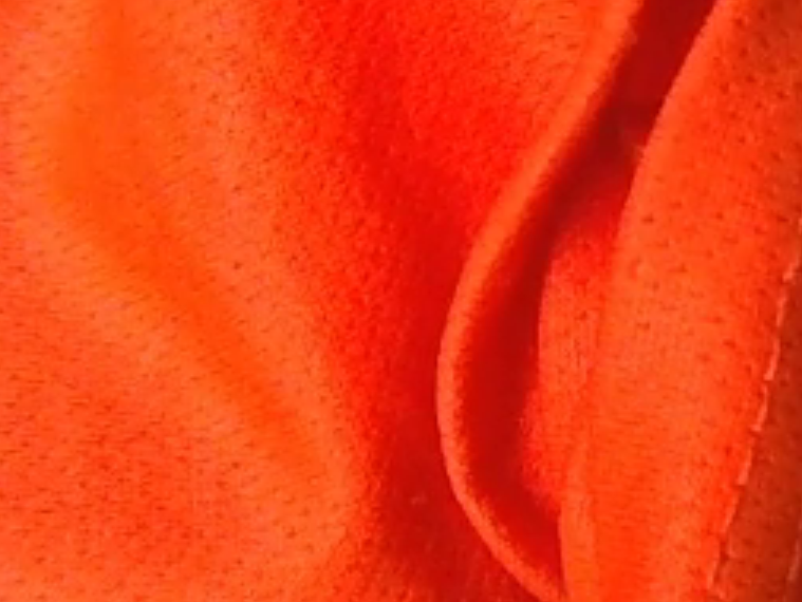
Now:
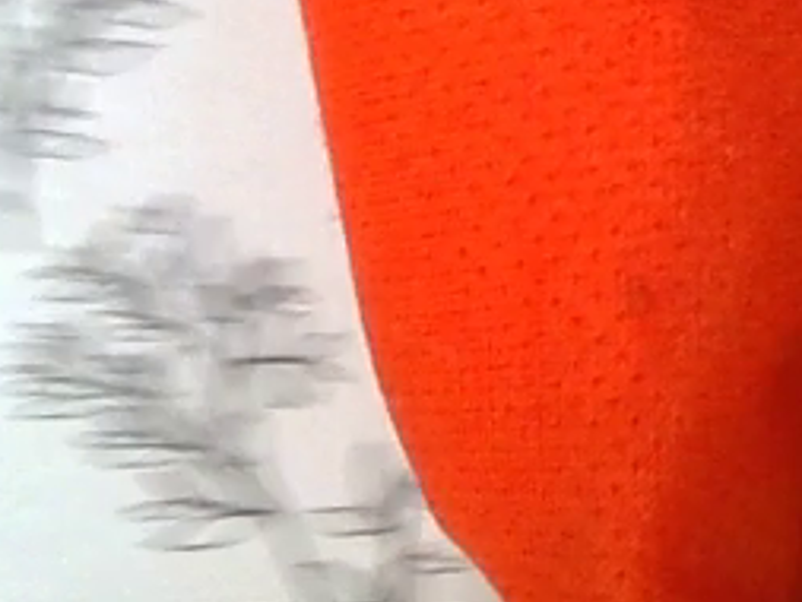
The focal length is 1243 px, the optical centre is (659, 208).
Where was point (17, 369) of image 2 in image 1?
out of view
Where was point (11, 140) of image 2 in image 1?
out of view
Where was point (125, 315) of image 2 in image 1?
out of view
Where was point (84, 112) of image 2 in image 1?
out of view
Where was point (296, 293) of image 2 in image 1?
out of view
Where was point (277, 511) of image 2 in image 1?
out of view
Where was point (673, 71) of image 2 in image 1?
out of view
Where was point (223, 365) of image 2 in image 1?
out of view
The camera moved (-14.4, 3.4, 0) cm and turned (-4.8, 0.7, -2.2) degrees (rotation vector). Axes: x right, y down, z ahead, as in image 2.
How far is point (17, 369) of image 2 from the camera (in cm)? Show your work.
Same point in image 1: out of view, so can't triangulate
Depth by eye: about 10.1 cm
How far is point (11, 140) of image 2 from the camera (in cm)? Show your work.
Same point in image 1: out of view, so can't triangulate
Depth by eye: about 9.9 cm
